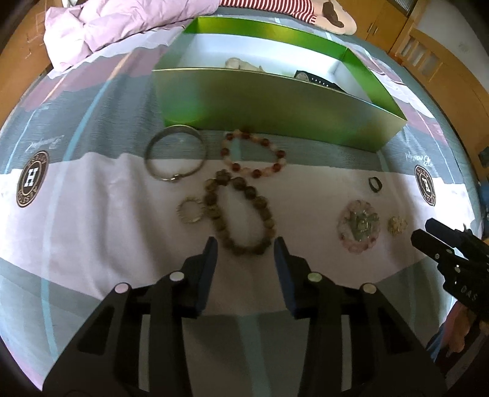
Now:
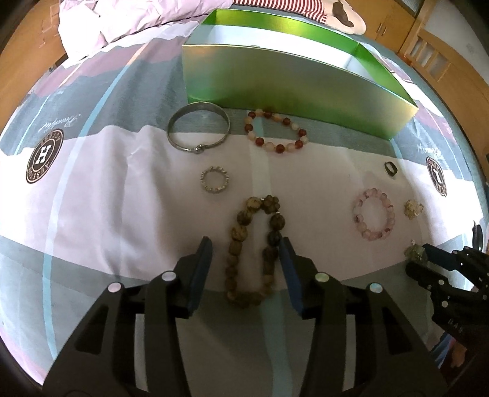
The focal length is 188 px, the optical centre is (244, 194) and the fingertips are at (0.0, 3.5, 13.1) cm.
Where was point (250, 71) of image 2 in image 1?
[225, 93]
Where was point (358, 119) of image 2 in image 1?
[343, 134]
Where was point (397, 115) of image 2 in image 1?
[384, 128]
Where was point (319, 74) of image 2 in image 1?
[301, 93]
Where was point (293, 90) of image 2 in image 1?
[272, 110]
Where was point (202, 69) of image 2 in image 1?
[176, 92]
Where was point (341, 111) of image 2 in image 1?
[325, 128]
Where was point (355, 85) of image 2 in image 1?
[340, 102]
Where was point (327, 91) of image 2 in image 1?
[308, 109]
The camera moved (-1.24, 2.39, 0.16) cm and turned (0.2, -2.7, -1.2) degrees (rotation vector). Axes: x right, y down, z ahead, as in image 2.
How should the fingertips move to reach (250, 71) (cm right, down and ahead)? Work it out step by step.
Same point in image 1: (225, 93)
Lens distortion: too large to triangulate
Estimated depth ≈ 13.9 cm
Right of the camera ≈ 0.5 cm
Down from the camera ≈ -10.8 cm
Offset = (right, down, depth) - fingertips = (0.5, -10.8, 13.9) - (0.0, 3.5, 13.1) = (0.5, -14.3, 0.8) cm
Between the fingers? no
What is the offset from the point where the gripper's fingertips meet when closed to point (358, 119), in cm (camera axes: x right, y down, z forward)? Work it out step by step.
Same point in image 1: (343, 134)
Lens distortion: too large to triangulate
Estimated depth ≈ 18.1 cm
Right of the camera ≈ 13.5 cm
Down from the camera ≈ -8.9 cm
Offset = (right, down, depth) - fingertips = (13.5, -8.9, 18.1) - (0.0, 3.5, 13.1) = (13.5, -12.4, 5.0) cm
Between the fingers? no
